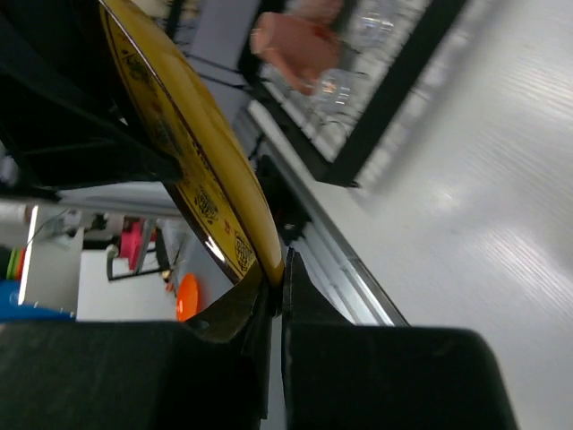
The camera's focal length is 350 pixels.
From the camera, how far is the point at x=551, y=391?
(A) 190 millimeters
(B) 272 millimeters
B
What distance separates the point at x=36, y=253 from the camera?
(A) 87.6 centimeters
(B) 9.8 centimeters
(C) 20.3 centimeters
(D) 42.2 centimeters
A
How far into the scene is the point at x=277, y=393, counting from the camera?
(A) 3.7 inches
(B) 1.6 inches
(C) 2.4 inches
C
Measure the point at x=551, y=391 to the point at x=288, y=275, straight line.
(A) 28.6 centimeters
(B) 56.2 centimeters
A
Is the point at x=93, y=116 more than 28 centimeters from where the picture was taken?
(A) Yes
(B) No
B
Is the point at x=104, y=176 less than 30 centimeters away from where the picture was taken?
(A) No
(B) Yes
B
